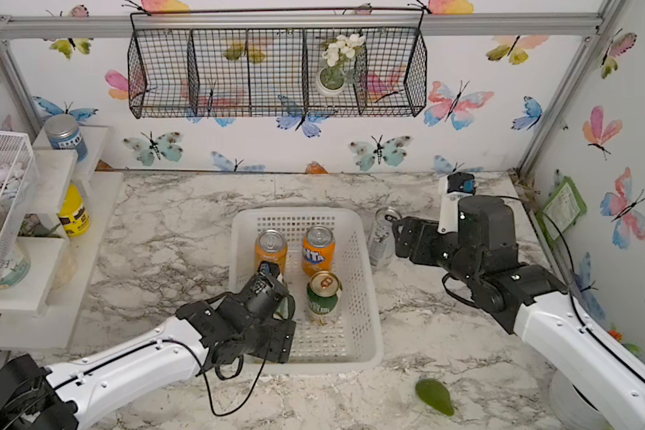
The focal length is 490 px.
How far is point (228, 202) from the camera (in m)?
1.177
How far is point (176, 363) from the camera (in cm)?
54.7
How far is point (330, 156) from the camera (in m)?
1.222
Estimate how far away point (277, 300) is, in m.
0.674
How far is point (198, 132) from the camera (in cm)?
117.1
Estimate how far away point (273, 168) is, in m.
1.242
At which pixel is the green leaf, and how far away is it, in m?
(431, 389), 0.878 m
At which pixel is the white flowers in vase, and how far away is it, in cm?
(330, 79), 97.4 cm
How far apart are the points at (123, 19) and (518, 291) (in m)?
0.818
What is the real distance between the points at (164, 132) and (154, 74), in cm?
18.9
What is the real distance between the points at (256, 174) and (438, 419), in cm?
68.7
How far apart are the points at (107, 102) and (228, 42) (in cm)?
32.6
